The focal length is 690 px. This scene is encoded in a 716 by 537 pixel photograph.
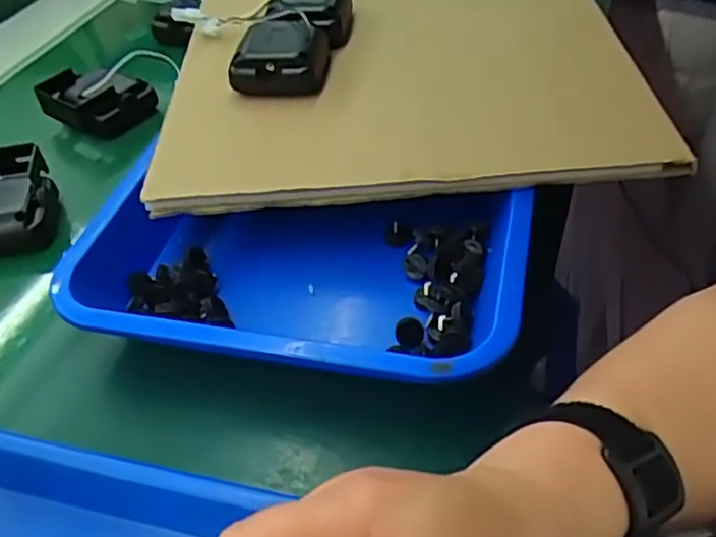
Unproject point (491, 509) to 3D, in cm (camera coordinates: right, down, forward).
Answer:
(4.0, 7.3, 20.8)

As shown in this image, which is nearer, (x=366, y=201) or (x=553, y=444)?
(x=553, y=444)

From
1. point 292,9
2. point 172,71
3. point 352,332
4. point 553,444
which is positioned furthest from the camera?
point 172,71

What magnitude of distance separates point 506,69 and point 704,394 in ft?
2.132

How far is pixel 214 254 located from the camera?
0.446 metres

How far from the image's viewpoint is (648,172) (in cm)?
41.8

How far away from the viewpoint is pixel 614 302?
1211 mm

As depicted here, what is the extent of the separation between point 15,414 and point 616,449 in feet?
1.075

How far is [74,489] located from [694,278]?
114.3 centimetres

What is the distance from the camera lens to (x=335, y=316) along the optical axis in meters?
0.415

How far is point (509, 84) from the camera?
35.06 inches

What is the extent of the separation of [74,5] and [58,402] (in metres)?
0.593

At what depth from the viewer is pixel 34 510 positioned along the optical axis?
0.336 metres

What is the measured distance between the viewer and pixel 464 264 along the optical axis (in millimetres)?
413

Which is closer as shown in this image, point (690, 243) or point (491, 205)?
point (491, 205)

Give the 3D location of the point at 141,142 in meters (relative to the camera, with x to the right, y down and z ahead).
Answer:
(-0.193, -0.112, 0.610)

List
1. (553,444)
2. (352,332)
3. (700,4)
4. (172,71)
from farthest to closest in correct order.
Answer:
(700,4)
(172,71)
(352,332)
(553,444)

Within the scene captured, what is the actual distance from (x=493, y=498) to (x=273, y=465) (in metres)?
0.162

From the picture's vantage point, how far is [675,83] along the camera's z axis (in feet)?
3.138

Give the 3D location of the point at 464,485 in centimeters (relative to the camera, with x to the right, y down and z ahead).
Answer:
(3.4, 6.9, 21.8)

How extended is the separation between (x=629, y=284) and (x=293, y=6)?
86.6 centimetres

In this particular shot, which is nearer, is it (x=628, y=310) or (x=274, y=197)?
(x=274, y=197)

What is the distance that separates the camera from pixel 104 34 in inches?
31.67
